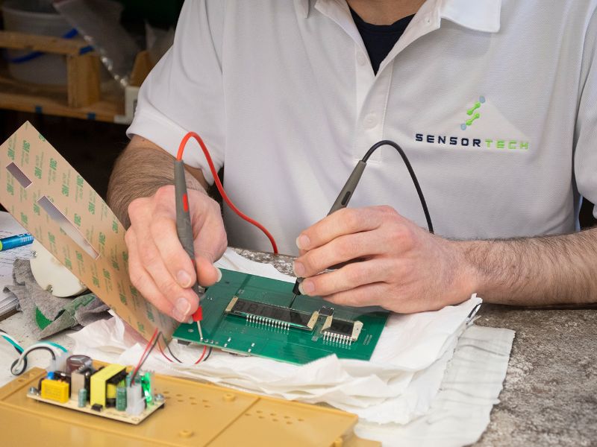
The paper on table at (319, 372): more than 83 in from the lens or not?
no
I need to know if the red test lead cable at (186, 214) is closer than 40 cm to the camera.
no
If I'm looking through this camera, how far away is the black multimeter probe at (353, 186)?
Looks like 100.7 cm.
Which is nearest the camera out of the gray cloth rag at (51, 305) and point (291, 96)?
The gray cloth rag at (51, 305), by the look of it.
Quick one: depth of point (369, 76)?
About 119.5 cm.
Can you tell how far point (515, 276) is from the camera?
Around 104.7 cm.
